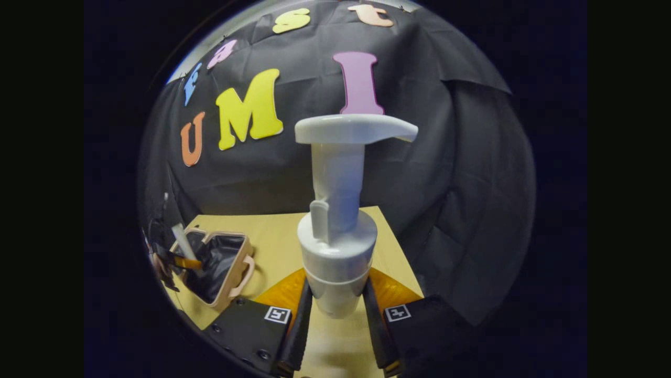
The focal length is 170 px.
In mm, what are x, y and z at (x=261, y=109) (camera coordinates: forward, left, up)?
(555, 280, 434)

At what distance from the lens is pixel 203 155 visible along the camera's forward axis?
645 millimetres

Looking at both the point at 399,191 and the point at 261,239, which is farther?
the point at 399,191

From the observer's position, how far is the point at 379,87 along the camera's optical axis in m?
0.503

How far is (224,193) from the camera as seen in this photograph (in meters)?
0.747

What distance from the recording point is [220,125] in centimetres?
58.7

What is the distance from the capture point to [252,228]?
66.3 centimetres

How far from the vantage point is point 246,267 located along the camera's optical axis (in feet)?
1.431

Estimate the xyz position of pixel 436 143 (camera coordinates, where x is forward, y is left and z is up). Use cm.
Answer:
(61.7, -46.5, 30.9)

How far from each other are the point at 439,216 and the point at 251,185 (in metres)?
0.998

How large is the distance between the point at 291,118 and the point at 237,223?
0.566m

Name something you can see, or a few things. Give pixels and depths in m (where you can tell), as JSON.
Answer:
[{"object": "suitcase", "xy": [223, 262]}, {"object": "white pump bottle", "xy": [338, 236], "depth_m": 0.084}, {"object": "tube", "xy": [183, 244]}, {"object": "table", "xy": [272, 231], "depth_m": 0.631}]

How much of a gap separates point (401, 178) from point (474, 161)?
0.370 meters

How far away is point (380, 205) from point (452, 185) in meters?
0.411

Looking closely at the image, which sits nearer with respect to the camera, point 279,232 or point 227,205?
point 279,232

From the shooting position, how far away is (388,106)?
0.548m

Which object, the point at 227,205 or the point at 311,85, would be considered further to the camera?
the point at 227,205

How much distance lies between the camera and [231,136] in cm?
61.4
